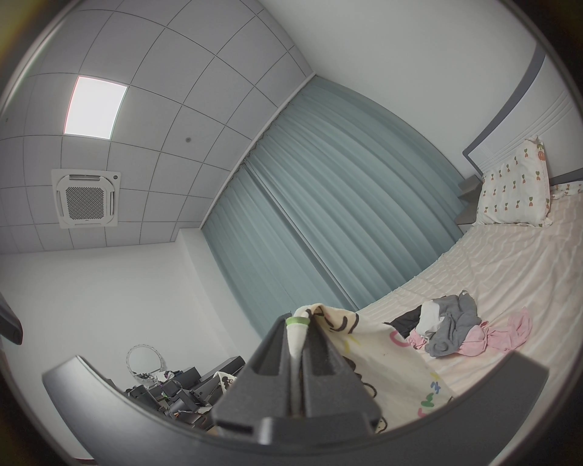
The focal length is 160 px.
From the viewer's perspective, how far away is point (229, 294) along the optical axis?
8.042 feet

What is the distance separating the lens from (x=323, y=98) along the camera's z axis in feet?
5.226

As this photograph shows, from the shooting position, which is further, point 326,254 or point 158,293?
point 158,293

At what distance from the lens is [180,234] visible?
101.54 inches

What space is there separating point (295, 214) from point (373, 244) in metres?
0.924

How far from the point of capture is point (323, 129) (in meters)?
1.625

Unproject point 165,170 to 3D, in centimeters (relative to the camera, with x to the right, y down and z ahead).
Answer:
(-161.5, -81.5, 160.5)

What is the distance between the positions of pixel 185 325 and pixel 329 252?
240.6 cm

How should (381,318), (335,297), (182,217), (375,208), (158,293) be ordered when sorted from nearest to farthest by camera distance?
(381,318) < (375,208) < (335,297) < (158,293) < (182,217)

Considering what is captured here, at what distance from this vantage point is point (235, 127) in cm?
177.8

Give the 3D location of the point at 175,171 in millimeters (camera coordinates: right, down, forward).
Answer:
(-1535, -825, 1726)

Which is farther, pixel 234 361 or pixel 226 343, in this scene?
pixel 226 343

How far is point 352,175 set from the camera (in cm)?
150.9

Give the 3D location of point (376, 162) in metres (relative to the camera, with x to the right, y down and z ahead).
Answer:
(0.864, -0.714, 1.376)

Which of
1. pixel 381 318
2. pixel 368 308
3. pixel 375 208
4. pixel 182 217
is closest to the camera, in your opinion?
pixel 381 318

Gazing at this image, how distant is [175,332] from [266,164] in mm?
2796

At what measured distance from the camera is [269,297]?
6.942 feet

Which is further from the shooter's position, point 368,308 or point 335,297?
point 335,297

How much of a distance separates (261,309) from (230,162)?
228.8 centimetres

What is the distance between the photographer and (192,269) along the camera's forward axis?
2.352 m

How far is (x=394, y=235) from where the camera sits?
1.335 metres

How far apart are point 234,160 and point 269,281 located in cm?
189.1

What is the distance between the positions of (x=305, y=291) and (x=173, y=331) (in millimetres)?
2046
